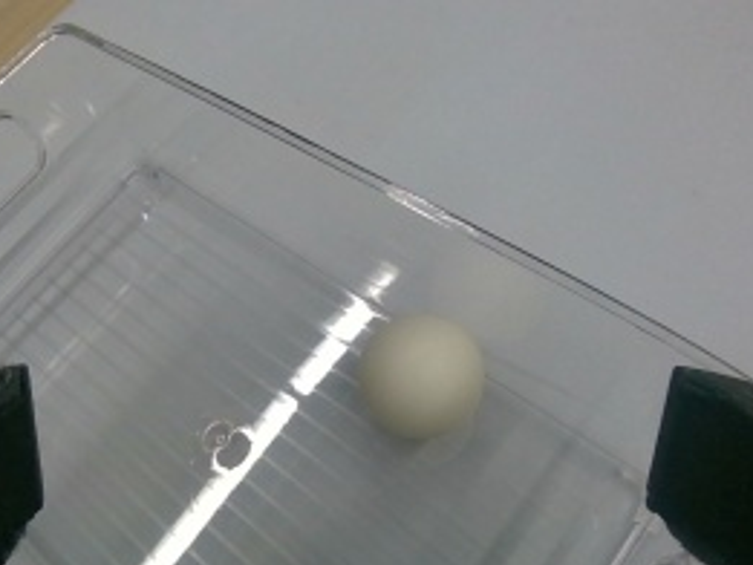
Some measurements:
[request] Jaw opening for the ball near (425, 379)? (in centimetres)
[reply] 4.0 cm.
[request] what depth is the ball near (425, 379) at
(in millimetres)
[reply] 201 mm.
